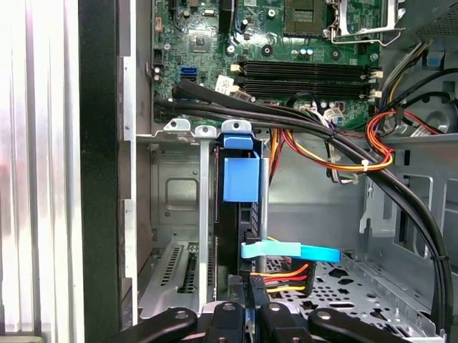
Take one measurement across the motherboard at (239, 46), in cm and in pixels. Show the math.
Real span: about 23.5 cm
Edges: (152, 33), (373, 68)
Span in the image = sqrt((373 - 152)^2 + (68 - 33)^2) = 224 px
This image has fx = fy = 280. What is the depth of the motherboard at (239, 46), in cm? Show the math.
Depth = focal length * real span / span in the image = 280 * 23.5 / 224 = 29.4 cm
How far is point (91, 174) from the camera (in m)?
0.146
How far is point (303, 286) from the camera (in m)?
0.188
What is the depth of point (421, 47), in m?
0.296
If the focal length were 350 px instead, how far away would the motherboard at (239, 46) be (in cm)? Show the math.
Depth = focal length * real span / span in the image = 350 * 23.5 / 224 = 36.7 cm
